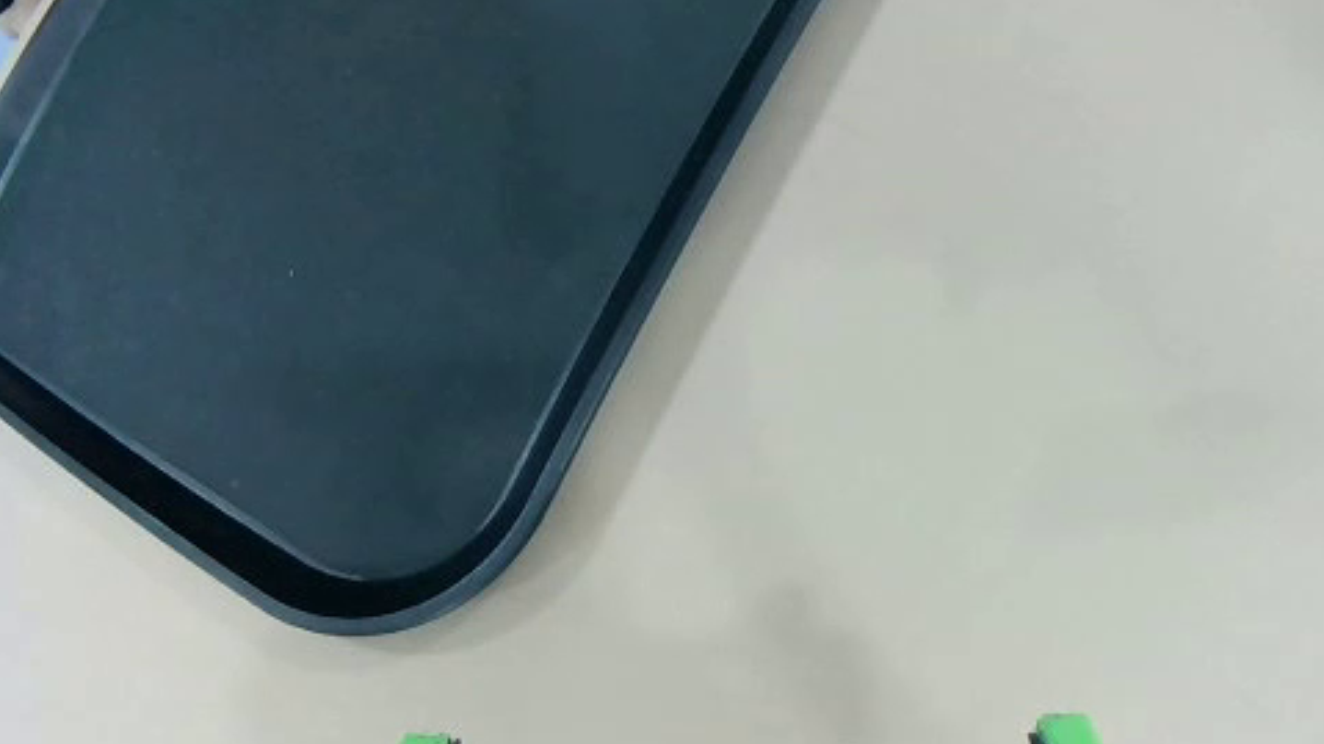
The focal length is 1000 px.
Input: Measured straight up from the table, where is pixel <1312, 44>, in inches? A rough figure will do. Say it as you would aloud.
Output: zero inches
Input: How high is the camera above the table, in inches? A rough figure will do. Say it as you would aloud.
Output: ten inches
